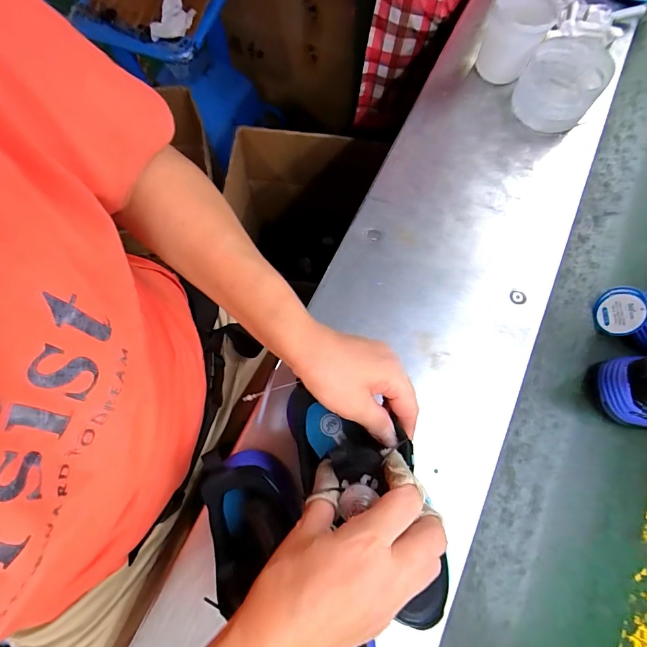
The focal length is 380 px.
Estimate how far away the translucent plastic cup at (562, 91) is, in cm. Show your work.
Endpoints: (597, 38), (529, 128)
Actual size ≈ 14.4 cm
Size in the image = sqrt((597 - 529)^2 + (128 - 38)^2) = 113 px
Depth = focal length * actual size / size in the image = 380 * 14.4 / 113 = 48.4 cm
